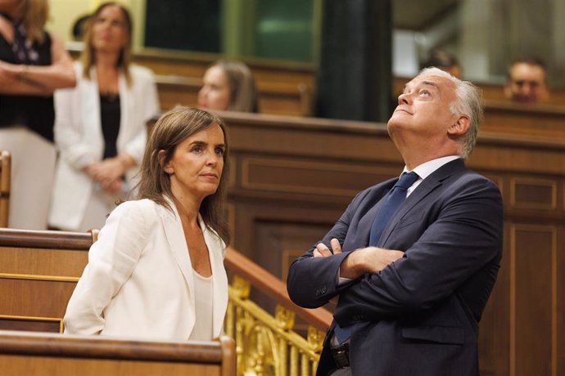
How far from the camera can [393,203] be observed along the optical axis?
659 cm

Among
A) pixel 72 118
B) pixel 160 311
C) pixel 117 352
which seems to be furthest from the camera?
pixel 72 118

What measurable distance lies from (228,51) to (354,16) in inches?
369

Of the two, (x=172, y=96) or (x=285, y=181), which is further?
(x=172, y=96)

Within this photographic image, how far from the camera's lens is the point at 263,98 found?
56.0 feet

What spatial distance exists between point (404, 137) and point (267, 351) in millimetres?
2164

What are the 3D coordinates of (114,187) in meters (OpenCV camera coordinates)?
(-0.89, 0.00, 11.32)

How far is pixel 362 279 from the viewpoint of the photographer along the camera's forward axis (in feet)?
20.3

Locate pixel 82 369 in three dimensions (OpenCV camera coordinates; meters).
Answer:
(-0.45, 0.41, 4.87)

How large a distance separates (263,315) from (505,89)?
11.6 m

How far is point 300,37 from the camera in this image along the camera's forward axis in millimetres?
23906

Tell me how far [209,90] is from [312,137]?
0.66 metres

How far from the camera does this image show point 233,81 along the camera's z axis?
12.3 metres

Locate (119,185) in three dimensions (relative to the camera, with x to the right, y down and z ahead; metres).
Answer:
(-0.86, -0.01, 11.34)

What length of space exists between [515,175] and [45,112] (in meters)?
3.51

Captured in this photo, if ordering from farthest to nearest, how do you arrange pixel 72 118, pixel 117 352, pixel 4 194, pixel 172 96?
pixel 172 96, pixel 72 118, pixel 4 194, pixel 117 352

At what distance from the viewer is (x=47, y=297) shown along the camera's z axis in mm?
7062

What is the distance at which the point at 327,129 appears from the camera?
12445mm

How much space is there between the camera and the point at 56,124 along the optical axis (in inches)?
455

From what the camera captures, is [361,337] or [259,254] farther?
[259,254]

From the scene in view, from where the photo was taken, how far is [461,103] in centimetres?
686

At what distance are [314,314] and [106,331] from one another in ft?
6.66
